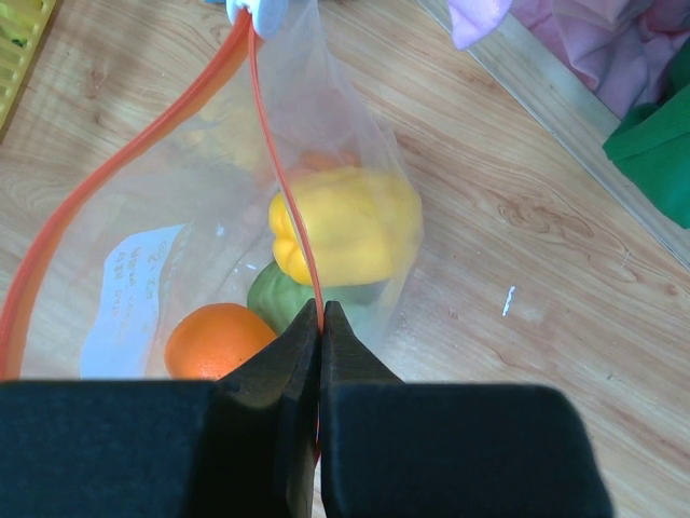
**What distance separates the spot at x=447, y=207 from the camera, in cm? Reply in plain English.**
It's 35.1 centimeters away.

**Guess how far the spot at x=660, y=218 is from the lens. Give it in cm. Reply in plain English.**
About 32.0 centimeters.

**In terms of distance to the camera, which is greater: the spot at x=529, y=285 or the spot at x=201, y=328? Reply in plain English.**
The spot at x=529, y=285, it's more distant.

